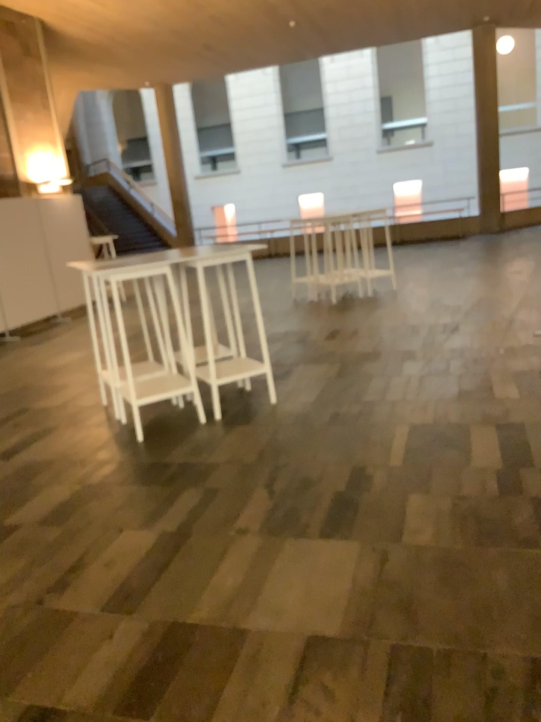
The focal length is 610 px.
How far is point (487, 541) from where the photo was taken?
251cm

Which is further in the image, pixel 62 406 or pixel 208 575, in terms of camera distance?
pixel 62 406

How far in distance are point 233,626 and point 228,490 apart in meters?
1.09

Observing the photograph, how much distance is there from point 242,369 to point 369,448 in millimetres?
1368

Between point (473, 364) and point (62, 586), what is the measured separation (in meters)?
3.41

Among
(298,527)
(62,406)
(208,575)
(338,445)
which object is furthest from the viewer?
(62,406)

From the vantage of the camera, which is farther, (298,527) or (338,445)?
(338,445)

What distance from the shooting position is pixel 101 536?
2.93 meters

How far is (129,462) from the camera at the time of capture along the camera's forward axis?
3.77 metres

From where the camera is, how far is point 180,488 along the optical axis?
132 inches

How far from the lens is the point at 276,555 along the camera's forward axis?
2.60 m

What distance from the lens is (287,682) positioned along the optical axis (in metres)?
1.93

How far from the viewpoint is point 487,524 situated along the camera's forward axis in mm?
2627

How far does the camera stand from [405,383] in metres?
4.54

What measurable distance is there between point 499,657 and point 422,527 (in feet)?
2.55

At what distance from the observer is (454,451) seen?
11.0 feet

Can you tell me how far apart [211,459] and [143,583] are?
122 centimetres

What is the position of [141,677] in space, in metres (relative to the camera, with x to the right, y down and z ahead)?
(-0.42, 1.07, 2.01)

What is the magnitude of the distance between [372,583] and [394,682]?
48 cm

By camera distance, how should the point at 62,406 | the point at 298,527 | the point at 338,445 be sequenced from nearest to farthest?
1. the point at 298,527
2. the point at 338,445
3. the point at 62,406

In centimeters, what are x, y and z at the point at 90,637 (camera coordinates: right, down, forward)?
(-66, 104, 223)

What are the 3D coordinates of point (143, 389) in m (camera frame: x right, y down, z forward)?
(-0.92, 0.26, 4.45)
